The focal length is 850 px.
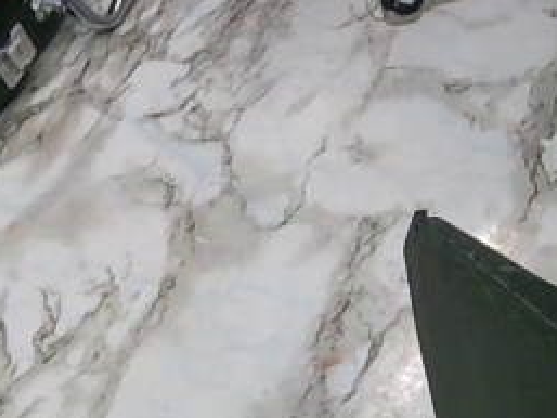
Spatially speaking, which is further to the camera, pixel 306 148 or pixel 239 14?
pixel 239 14

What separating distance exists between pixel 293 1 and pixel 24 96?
0.524 feet

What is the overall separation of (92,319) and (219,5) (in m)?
0.197

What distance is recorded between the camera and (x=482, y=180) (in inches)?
15.71

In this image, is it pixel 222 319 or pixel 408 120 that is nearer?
pixel 222 319

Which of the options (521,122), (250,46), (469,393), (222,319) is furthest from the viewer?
(250,46)

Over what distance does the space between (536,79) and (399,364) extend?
162mm

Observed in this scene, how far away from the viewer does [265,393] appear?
0.360m

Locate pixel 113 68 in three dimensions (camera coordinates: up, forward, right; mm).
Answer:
(79, 464, -92)

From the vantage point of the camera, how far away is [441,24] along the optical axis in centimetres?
45.0

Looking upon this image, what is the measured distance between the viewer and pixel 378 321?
1.213ft

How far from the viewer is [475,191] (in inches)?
15.61

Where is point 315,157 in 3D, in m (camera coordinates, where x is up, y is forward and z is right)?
(0.026, 0.416, 0.017)

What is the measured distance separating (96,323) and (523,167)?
0.207 meters

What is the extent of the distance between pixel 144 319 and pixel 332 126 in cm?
13.2

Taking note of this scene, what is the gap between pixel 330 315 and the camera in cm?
37.4

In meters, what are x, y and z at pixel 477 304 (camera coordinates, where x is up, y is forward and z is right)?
(-0.013, 0.119, 0.027)

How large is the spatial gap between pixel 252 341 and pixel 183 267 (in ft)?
0.163

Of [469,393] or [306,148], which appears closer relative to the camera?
[469,393]

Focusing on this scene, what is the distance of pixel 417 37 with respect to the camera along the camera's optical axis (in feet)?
1.470

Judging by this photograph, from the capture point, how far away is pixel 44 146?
1.446 feet

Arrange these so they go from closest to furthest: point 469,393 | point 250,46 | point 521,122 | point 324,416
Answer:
point 469,393 < point 324,416 < point 521,122 < point 250,46

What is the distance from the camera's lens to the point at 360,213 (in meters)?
0.397
